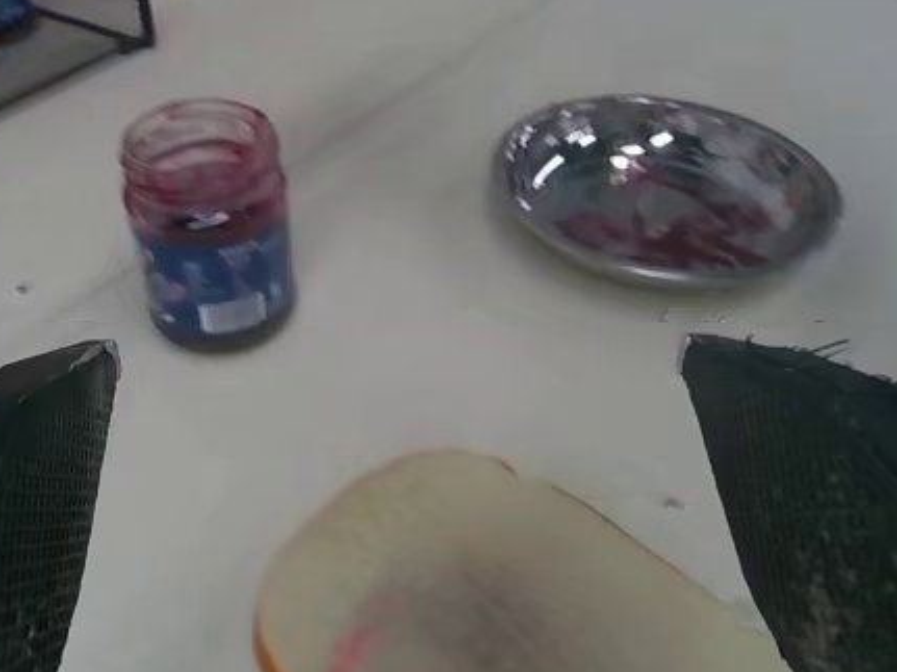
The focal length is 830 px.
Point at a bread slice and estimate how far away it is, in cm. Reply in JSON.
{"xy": [467, 631], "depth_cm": 21.8}
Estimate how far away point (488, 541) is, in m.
0.238
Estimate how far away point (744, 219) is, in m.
0.342
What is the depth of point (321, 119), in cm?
44.3
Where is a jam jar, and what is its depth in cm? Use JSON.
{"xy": [207, 190], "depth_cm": 27.0}
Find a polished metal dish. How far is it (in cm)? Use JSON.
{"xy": [648, 190], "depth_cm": 36.4}
